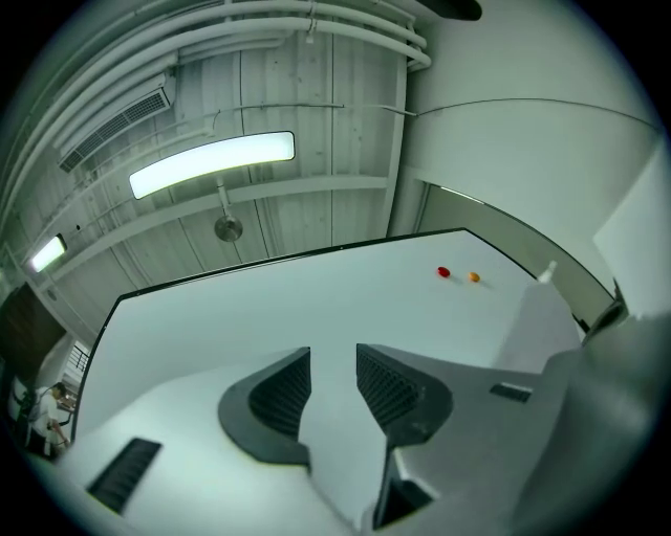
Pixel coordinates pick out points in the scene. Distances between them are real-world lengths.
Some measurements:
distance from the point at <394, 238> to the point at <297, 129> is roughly 122.6 cm
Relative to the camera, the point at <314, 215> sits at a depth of 152.2 cm.
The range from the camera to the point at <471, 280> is 30.2 cm.
